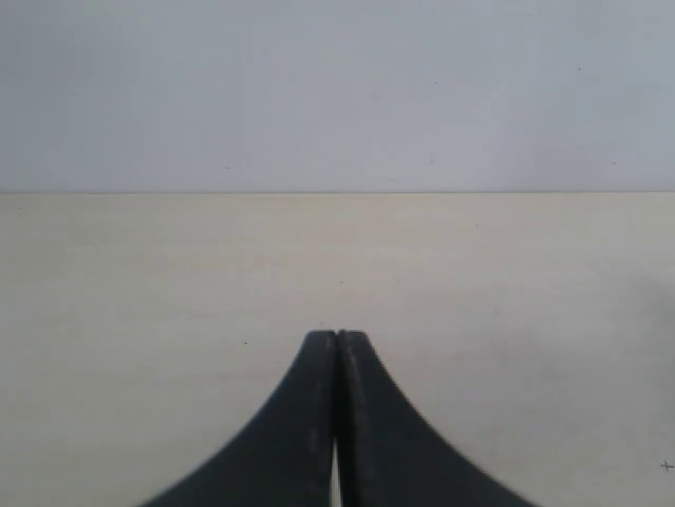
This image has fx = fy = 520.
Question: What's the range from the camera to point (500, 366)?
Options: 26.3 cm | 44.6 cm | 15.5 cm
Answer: 44.6 cm

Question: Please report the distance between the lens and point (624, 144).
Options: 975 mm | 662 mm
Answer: 662 mm

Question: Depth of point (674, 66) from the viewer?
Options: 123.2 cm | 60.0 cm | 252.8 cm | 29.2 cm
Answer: 60.0 cm

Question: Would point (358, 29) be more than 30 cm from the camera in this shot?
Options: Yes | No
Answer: Yes

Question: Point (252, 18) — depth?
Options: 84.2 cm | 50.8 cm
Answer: 50.8 cm

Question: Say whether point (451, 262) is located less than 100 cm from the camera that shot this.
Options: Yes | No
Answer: Yes

